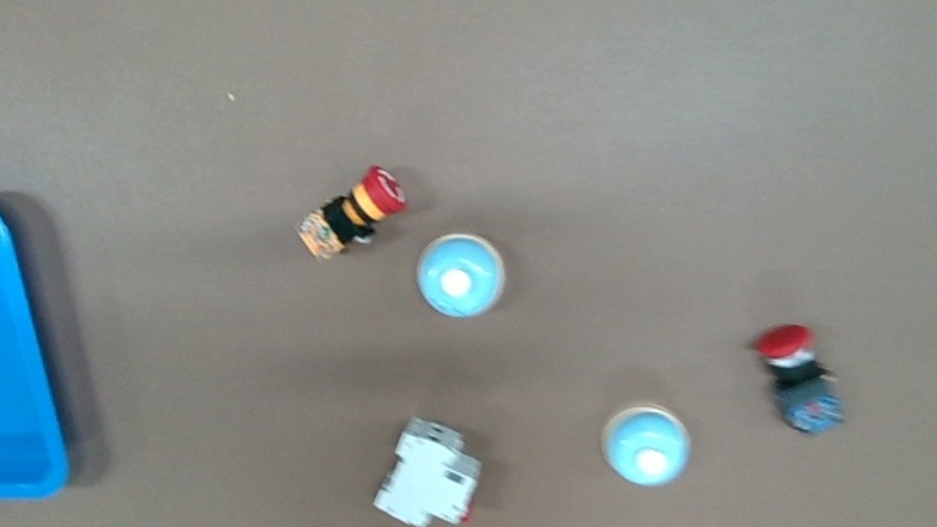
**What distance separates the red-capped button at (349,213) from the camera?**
The depth is 0.482 meters.

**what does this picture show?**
it's a slightly blurry view of a grey-brown surface with two red-capped push buttons, two shiny round blue objects, a white breaker-like block and the edge of a blue tray or bin on the left.

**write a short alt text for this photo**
a few small electrical-looking parts and two round blue objects lie scattered on a plain grey-brown surface.

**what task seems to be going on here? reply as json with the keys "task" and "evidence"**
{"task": "possibly picking up or sorting small parts", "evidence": "loose parts are spread out on a surface with a blue container at the side, but nothing is being held in view"}

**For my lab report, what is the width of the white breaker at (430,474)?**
Approximately 0.065 meters.

